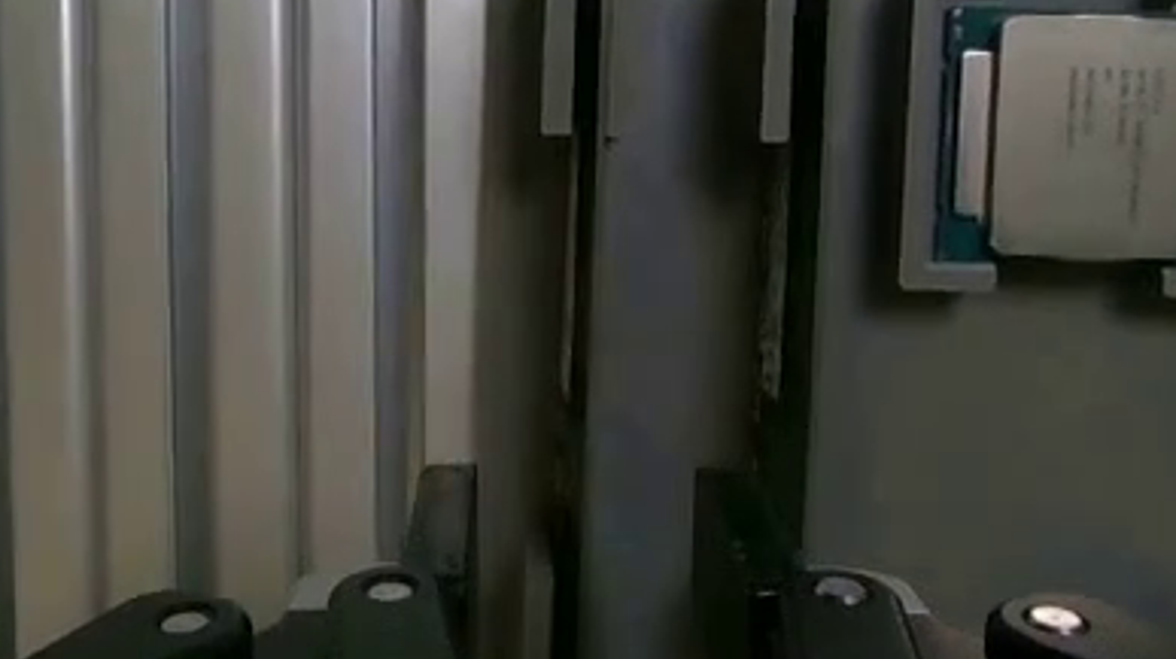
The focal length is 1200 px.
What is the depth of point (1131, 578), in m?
0.224
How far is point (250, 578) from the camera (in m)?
0.231
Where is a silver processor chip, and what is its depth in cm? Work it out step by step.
Position in the image: (1098, 92)
Edges: (1094, 260), (1107, 18)
Apparent span = √((1107 - 1094)² + (260 - 18)²) = 242 px
True span ≈ 4.2 cm
Depth = focal length · true span / apparent span = 1200 · 4.2 / 242 = 20.8 cm
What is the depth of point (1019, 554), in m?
0.224
